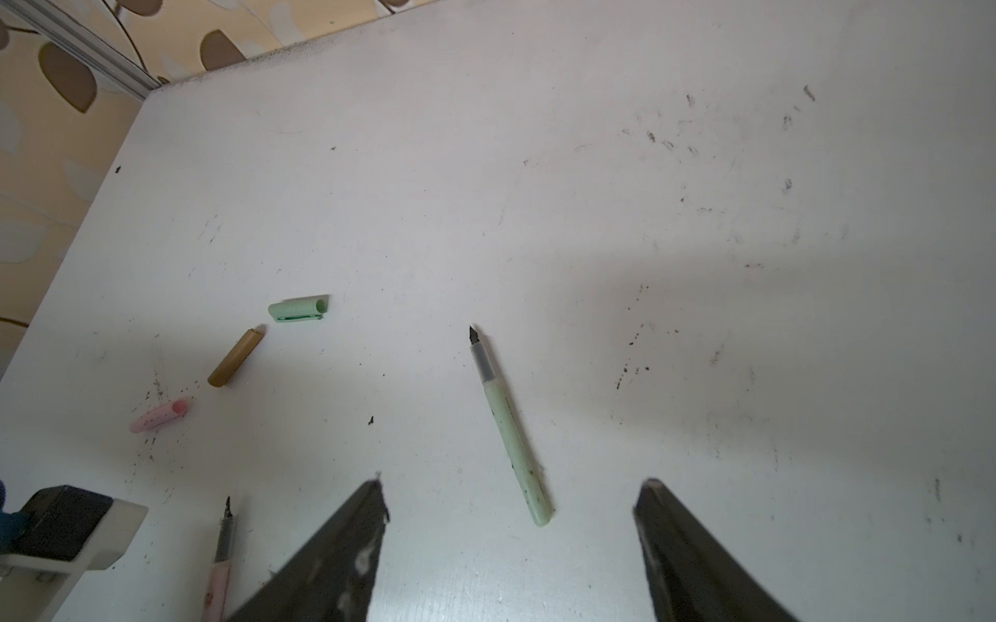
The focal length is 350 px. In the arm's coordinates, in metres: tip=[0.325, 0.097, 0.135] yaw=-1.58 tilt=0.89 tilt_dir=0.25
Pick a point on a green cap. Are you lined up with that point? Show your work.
Green cap: at (298, 308)
Where the gripper would land if lowered vertically: (570, 474)
Error right in the picture ~ -0.226 m
Error up in the picture ~ 0.122 m
Picture right, in the arm's axes = (cos(yaw), sin(yaw)) = (cos(-1.58), sin(-1.58)) = (-0.009, -1.000)
Picture up, in the arm's axes = (-sin(yaw), cos(yaw)) = (1.000, -0.009)
Move = error right * picture right + error up * picture up = -0.226 * (-0.009, -1.000) + 0.122 * (1.000, -0.009) = (0.124, 0.225) m
Goal = tip + move = (0.325, 0.097) + (0.124, 0.225) = (0.449, 0.322) m
Length of the move = sqrt(0.124**2 + 0.225**2) = 0.257 m
Lined up (within 0.02 m)? 0.257 >= 0.02, so no
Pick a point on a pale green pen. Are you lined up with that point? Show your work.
Pale green pen: at (508, 424)
Where the gripper would land if lowered vertically: (570, 474)
Error right in the picture ~ -0.035 m
Error up in the picture ~ 0.027 m
Picture right, in the arm's axes = (cos(yaw), sin(yaw)) = (cos(-1.58), sin(-1.58)) = (-0.009, -1.000)
Picture up, in the arm's axes = (-sin(yaw), cos(yaw)) = (1.000, -0.009)
Move = error right * picture right + error up * picture up = -0.035 * (-0.009, -1.000) + 0.027 * (1.000, -0.009) = (0.027, 0.035) m
Goal = tip + move = (0.325, 0.097) + (0.027, 0.035) = (0.352, 0.132) m
Length of the move = sqrt(0.027**2 + 0.035**2) = 0.044 m
Lined up (within 0.02 m)? 0.044 >= 0.02, so no
